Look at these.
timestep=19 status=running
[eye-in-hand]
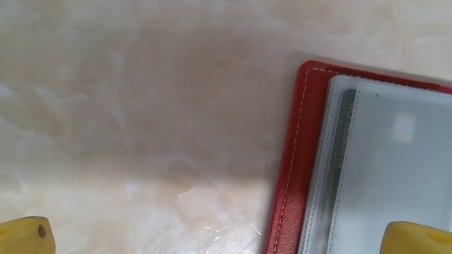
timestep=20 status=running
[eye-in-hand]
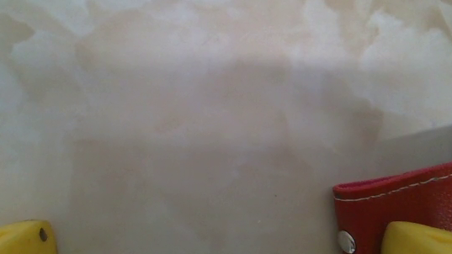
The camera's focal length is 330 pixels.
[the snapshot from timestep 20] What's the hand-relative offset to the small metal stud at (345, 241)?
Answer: 3.8 centimeters right; 0.5 centimeters down; 0.2 centimeters forward
